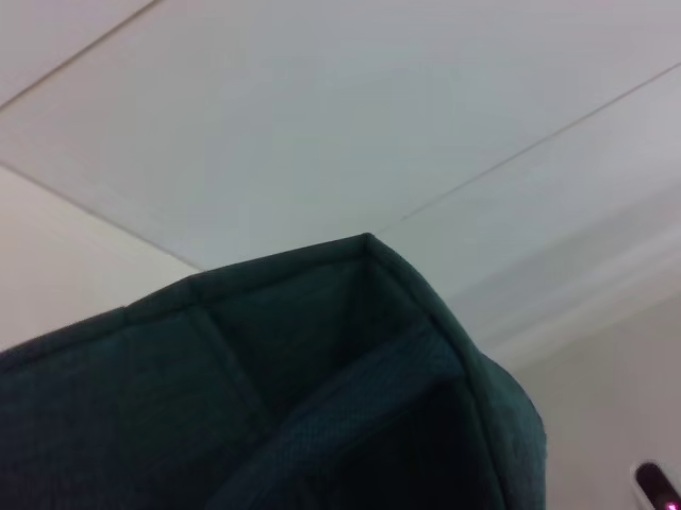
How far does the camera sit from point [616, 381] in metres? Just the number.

1.628

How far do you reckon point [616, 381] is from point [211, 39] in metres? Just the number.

1.532

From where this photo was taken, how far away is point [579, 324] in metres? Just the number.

1.443

